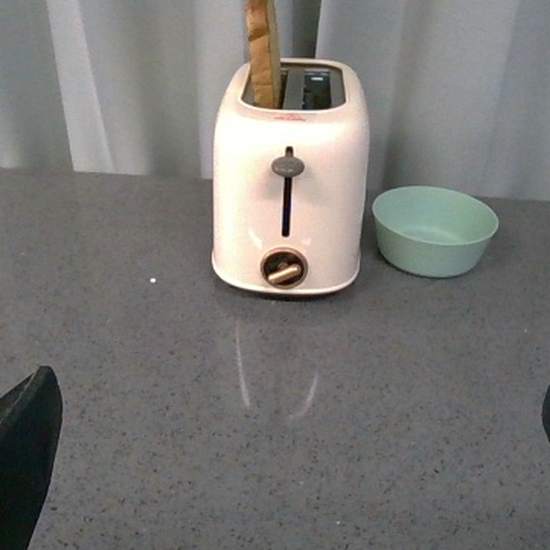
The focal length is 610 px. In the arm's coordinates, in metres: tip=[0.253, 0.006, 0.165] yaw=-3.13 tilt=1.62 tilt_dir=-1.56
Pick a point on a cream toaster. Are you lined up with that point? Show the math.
Cream toaster: at (290, 163)
Spot straight below the gripper: below the picture
Gap right in the picture ≈ 0.027 m
Gap up in the picture ≈ 0.348 m
Picture right, in the arm's axes = (cos(yaw), sin(yaw)) = (cos(-3.13), sin(-3.13)) = (-1.000, -0.012)
Picture up, in the arm's axes = (-sin(yaw), cos(yaw)) = (0.012, -1.000)
Move = gap right × picture right + gap up × picture up = 0.027 × (-1.000, -0.012) + 0.348 × (0.012, -1.000) = (-0.023, -0.348) m
Target = tip + move = (0.253, 0.006) + (-0.023, -0.348) = (0.230, -0.342) m
Length of the move = √((-0.023)² + (-0.348)²) = 0.349 m
Lined up (within 0.02 m)? 0.349 ≥ 0.02, so no
